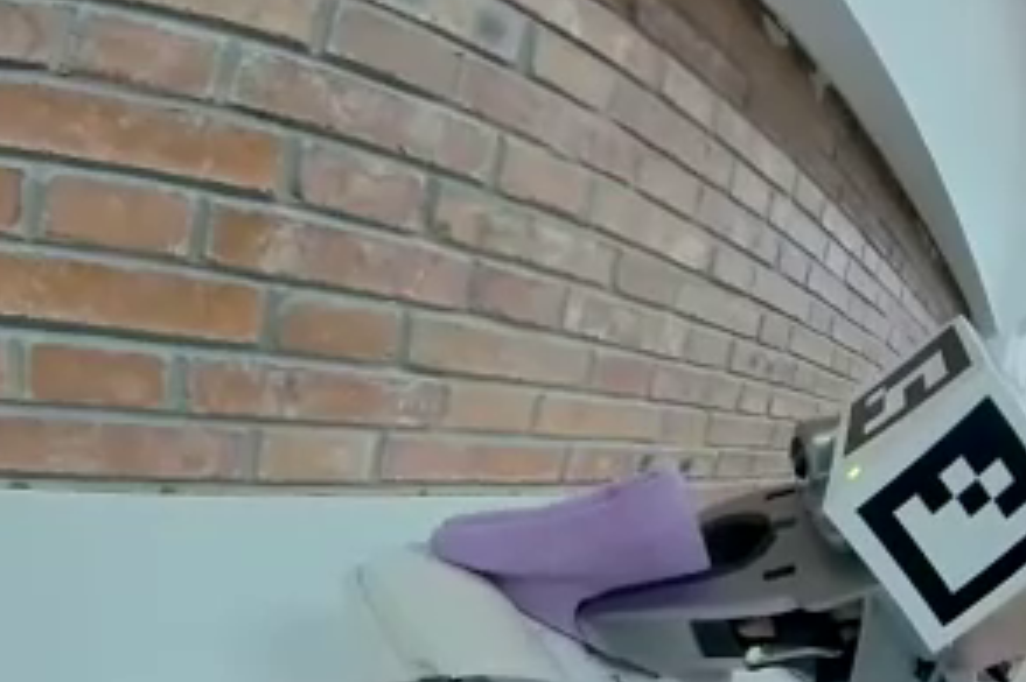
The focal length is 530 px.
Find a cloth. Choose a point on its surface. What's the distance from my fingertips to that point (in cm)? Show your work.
Where the fingertips would meet: at (478, 665), depth: about 11.0 cm
Cloth: at (579, 543), depth: about 22.4 cm
Forward = object depth - fingertip depth = 22.4 - 11.0 = 11.4 cm
Right of the fingertips: about 5.2 cm
Down from the fingertips: about 0.0 cm
Total distance = sqrt(forward^2 + right^2 + down^2) = sqrt(11.4^2 + 5.2^2 + 0.0^2) = 12.5 cm
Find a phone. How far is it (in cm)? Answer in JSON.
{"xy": [432, 606], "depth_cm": 21.7}
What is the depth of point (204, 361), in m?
0.40
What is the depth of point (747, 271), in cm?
70.9
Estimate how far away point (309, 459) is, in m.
0.47
